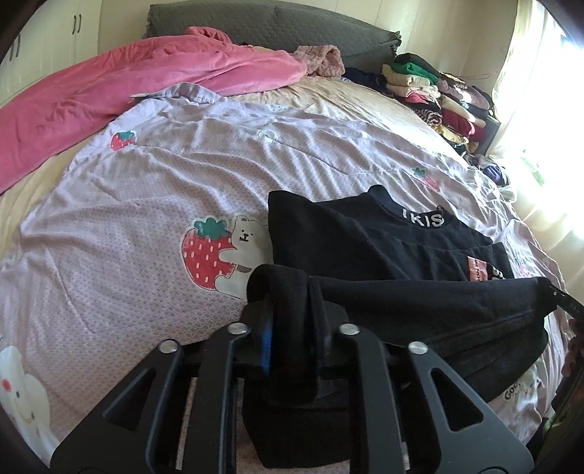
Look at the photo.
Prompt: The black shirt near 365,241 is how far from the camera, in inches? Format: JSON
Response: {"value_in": 7.2}

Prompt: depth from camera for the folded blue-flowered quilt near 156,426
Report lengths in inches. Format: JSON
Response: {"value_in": null}

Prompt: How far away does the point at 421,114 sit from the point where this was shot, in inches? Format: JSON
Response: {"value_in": 48.2}

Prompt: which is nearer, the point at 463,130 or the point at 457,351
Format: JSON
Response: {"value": "point at 457,351"}

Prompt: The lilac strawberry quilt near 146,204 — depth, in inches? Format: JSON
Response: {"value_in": 7.7}

